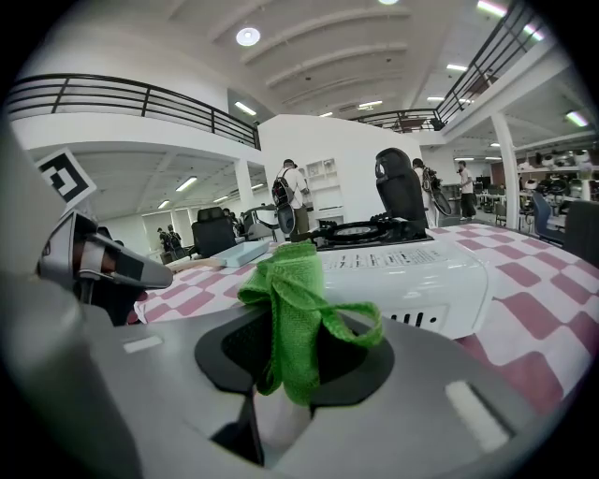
What depth would a depth sensor at the camera report for the point at (373, 153), in meters? Leave out the unit.
2.602
What depth would a depth sensor at the camera report for the point at (320, 281), in meters? Leave out the unit.
0.086
What depth would a depth sensor at the camera report for the stove seen at (401, 266), in meters? Leave out the unit.
0.104
What depth would a depth sensor at the camera report for the point at (265, 129), in meters? Leave out the unit.
3.405
